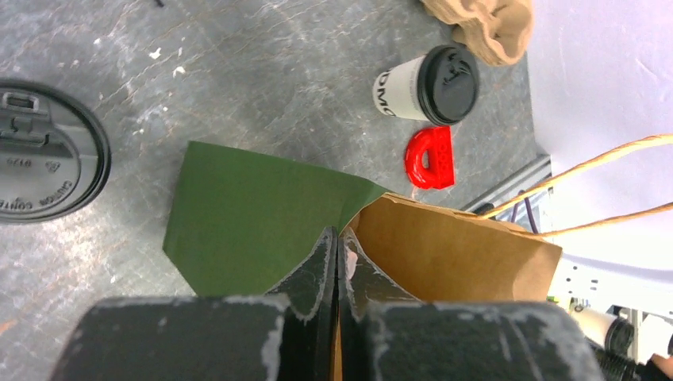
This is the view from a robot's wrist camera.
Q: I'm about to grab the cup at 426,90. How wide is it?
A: 70 mm
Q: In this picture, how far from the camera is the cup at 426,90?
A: 372 mm
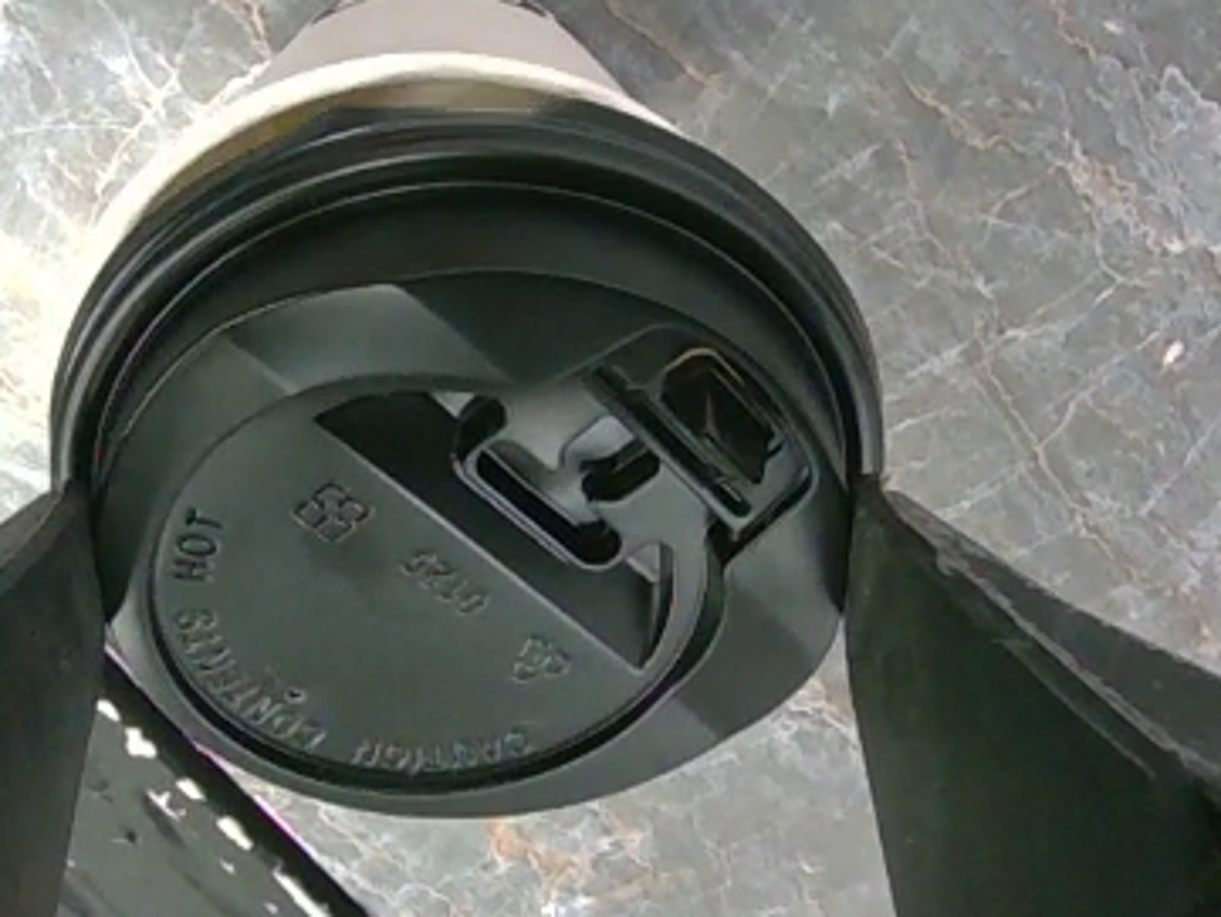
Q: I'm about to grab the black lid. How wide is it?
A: 82 mm
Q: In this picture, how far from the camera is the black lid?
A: 142 mm
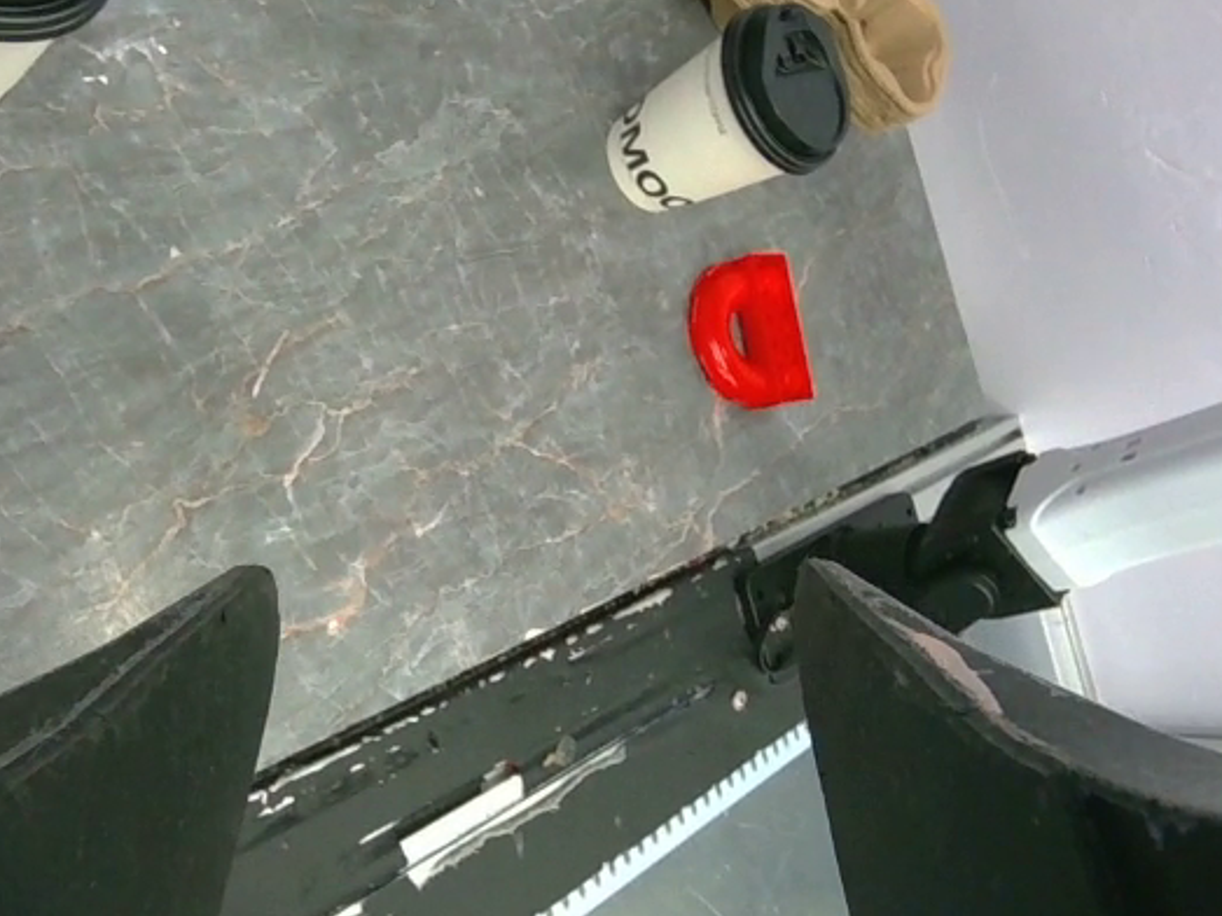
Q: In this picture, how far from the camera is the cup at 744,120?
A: 503 mm
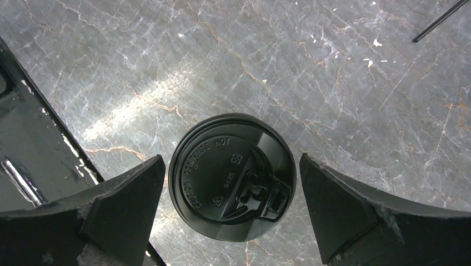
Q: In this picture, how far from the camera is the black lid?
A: 152 mm
